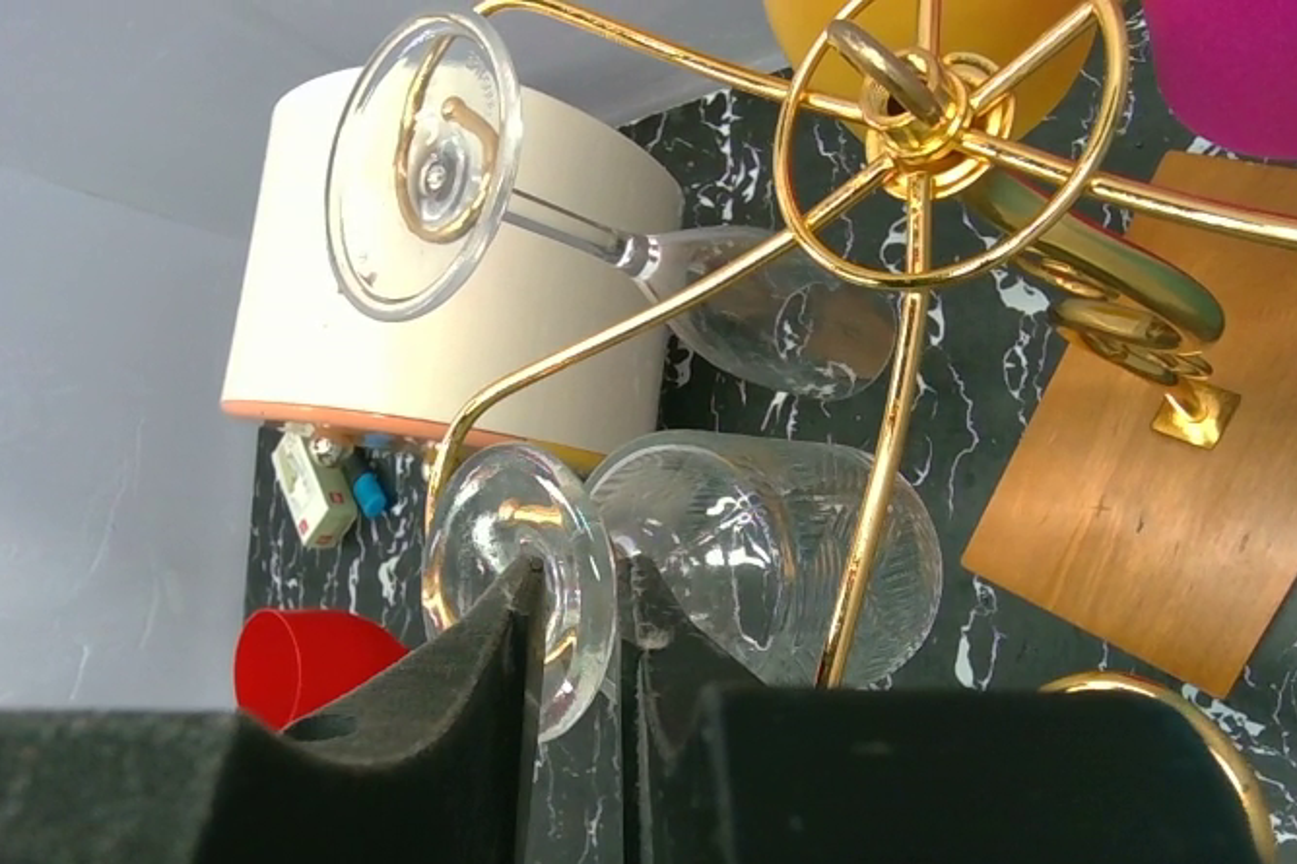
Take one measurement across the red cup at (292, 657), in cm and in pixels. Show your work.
Real size ≈ 9.9 cm
Edges: (235, 690), (361, 618)
Apparent size = sqrt((361 - 235)^2 + (690 - 618)^2) = 145 px
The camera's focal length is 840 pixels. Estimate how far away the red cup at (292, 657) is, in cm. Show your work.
Depth = focal length * real size / apparent size = 840 * 9.9 / 145 = 57.4 cm
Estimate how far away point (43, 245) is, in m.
0.80
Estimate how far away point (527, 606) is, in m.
0.11
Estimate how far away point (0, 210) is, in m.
0.78
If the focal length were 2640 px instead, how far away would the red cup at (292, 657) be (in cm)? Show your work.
Depth = focal length * real size / apparent size = 2640 * 9.9 / 145 = 180.2 cm
